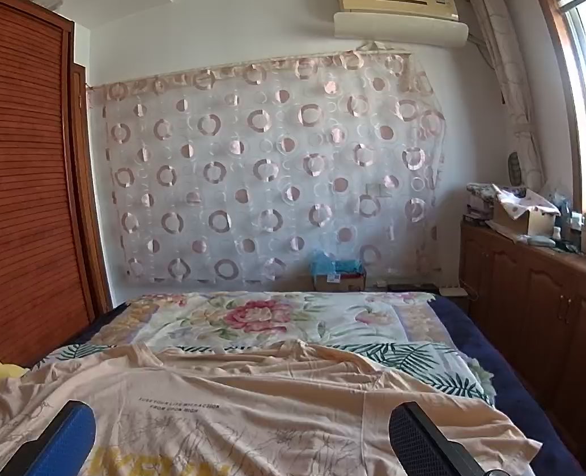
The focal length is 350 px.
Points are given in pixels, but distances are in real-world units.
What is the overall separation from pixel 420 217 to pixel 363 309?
1038 mm

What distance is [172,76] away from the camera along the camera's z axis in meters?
2.059

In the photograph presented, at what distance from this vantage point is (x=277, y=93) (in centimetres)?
206.5

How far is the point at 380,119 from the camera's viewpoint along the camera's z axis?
2071mm

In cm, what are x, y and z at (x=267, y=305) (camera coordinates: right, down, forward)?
(-10.4, 27.6, 142.4)

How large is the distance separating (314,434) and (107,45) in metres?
2.741

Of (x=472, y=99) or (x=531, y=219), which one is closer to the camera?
(x=531, y=219)

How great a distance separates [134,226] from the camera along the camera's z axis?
218.4 centimetres

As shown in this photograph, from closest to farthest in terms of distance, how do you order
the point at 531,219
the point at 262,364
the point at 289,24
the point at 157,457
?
the point at 157,457
the point at 262,364
the point at 531,219
the point at 289,24

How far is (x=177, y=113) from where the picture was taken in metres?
2.087

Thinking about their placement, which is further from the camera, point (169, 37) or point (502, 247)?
point (169, 37)

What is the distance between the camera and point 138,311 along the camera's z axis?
1.311 metres

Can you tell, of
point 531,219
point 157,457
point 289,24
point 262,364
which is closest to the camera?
point 157,457

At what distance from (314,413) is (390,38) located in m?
2.301

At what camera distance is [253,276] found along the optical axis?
87.13 inches

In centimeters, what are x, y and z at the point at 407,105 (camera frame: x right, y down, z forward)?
(73.1, -85.7, 205.3)

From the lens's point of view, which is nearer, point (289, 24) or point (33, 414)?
point (33, 414)

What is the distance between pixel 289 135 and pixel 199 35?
0.941 meters

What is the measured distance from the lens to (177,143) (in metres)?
2.111

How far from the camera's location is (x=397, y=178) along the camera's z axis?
211.4 cm

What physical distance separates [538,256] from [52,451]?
173.0 centimetres

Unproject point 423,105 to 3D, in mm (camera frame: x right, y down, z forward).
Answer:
(844, -872, 2051)

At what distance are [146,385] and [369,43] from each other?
2.289m
